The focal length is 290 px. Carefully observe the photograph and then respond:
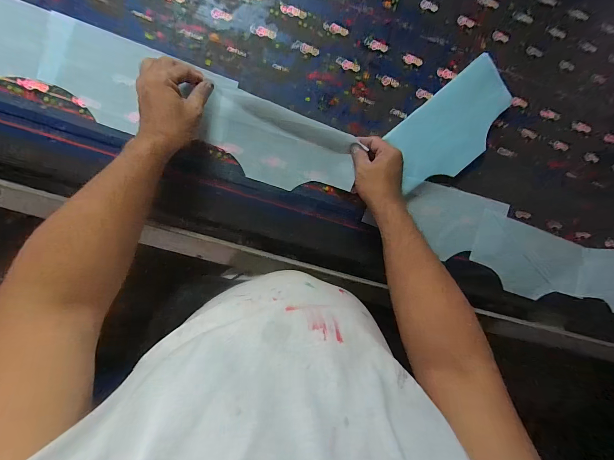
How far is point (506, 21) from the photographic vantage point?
1.841 feet

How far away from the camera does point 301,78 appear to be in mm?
509

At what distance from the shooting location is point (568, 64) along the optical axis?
58.1 cm

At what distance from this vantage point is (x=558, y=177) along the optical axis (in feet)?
2.001

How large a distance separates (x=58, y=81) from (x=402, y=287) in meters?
0.609

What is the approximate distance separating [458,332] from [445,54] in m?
0.495

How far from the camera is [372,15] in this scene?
524 millimetres

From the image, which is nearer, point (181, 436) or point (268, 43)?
point (181, 436)

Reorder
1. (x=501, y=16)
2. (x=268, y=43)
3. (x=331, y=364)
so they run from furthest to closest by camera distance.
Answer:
(x=501, y=16) > (x=268, y=43) > (x=331, y=364)

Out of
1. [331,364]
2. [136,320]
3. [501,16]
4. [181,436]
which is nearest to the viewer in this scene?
[181,436]

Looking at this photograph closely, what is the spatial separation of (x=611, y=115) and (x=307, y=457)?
0.804m

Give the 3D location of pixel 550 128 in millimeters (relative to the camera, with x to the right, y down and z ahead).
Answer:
(495, -206, 597)

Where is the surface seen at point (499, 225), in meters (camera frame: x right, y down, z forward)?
(0.380, -0.008, 0.581)

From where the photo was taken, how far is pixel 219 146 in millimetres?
490

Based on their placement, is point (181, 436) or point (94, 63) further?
point (94, 63)

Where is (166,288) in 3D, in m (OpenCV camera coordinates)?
(-0.233, 0.098, 0.487)

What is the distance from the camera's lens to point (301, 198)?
0.537 metres

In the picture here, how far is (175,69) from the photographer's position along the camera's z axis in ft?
1.328

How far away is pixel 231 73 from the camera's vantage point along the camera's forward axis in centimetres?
49.2

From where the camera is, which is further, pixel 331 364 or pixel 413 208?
pixel 413 208

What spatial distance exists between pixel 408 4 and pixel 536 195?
459 millimetres

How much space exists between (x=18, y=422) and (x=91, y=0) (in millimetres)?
567

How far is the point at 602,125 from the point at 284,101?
0.629 meters
